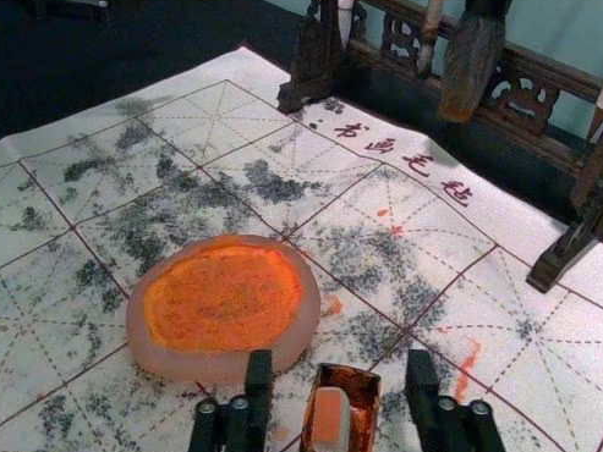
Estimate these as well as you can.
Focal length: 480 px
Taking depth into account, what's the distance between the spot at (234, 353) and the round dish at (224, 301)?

Approx. 4 cm

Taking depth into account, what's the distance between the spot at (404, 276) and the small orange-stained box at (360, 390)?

Approx. 9 cm

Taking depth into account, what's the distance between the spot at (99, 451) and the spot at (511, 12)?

Approx. 42 cm

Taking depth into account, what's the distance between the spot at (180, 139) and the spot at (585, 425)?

Approx. 33 cm

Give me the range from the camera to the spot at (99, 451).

Approx. 22 cm

